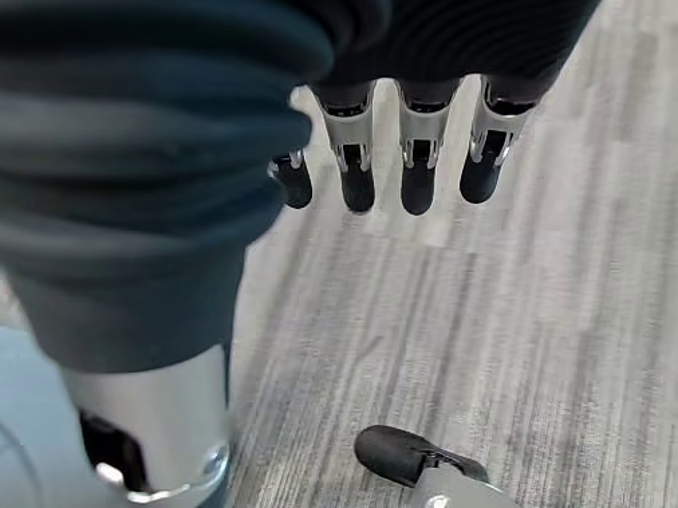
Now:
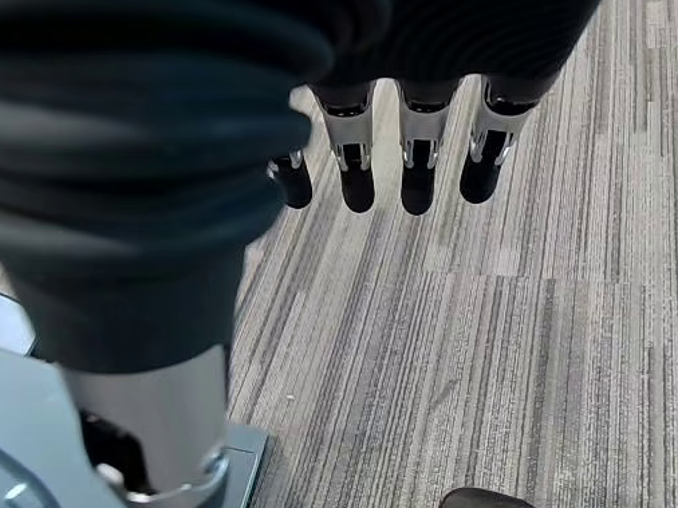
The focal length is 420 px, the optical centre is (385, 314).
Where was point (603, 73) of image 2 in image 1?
hidden
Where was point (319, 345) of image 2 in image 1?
[260, 294]
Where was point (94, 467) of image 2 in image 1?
on the gripper
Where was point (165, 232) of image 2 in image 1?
on the gripper
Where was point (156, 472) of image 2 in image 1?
on the gripper
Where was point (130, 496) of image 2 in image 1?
on the gripper
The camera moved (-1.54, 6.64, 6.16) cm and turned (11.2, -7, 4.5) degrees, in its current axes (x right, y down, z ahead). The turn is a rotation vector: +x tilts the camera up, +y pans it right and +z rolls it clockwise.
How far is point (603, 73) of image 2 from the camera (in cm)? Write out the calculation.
Match in image 1: hidden, so can't triangulate
Estimated depth ~ 71.3 cm
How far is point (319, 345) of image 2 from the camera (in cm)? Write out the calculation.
Match in image 1: (260, 294)
Lens distortion: small
With the camera's turn undone = (260, 294) rotated by (-11.2, 7, -4.5) degrees = (315, 384)
Shift in y = 384 - 345 = 39 px
Pixels from centre = 384 - 314 = 70 px
Depth = (focal length * move down - pixels from centre * move ahead) / shift = (420 * 6.64 - 70 * 6.16) / 39 = (2788.8 - 431.2) / 39 = 2357.6 / 39 = 60.5 cm
